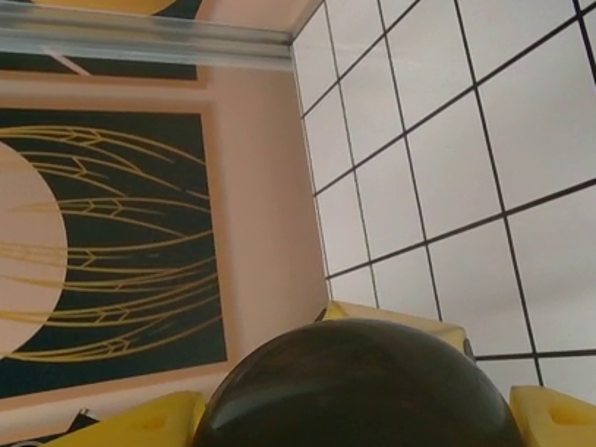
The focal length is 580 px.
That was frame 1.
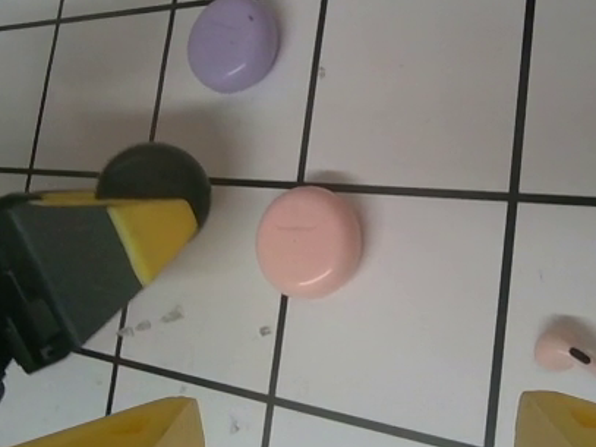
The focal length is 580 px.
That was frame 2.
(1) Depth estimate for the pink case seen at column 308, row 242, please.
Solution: The pink case seen at column 308, row 242 sits about 248 mm away.
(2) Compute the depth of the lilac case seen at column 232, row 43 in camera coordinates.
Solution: The lilac case seen at column 232, row 43 sits about 284 mm away.
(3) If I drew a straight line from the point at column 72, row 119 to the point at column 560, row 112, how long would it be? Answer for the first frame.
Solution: I get 542 mm.
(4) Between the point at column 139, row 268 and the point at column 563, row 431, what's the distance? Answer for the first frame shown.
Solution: Around 641 mm, point to point.
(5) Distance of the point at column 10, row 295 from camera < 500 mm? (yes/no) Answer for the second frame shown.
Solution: yes
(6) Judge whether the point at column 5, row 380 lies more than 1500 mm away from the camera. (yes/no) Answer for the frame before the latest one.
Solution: no
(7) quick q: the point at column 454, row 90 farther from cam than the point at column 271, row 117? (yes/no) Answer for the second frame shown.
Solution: no
